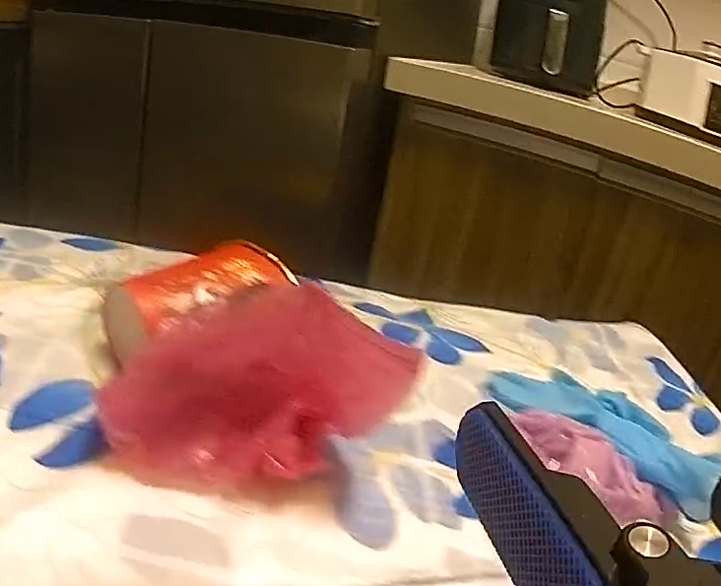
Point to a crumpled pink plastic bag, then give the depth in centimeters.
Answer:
(261, 393), 23.0 centimeters

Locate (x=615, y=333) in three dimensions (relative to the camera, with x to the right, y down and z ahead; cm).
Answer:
(23.0, 3.8, 51.1)

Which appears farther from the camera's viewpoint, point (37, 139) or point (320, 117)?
point (37, 139)

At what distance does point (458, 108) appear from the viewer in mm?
852

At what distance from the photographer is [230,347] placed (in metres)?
0.228

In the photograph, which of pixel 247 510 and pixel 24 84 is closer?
pixel 247 510

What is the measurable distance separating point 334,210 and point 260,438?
25.80 inches

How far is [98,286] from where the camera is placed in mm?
368

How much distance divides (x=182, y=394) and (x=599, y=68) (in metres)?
1.186

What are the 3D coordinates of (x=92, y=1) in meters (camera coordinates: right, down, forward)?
(-0.446, -0.511, 0.897)

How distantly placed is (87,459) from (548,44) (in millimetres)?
1033

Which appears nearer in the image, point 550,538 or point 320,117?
point 550,538

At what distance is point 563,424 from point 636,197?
0.624 meters

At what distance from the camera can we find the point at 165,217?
0.968 m

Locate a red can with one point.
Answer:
(202,290)

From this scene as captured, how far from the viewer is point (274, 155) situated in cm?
85.1

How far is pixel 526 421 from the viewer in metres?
0.301

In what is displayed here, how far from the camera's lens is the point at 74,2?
3.006 feet

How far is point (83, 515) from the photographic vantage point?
20.3 cm
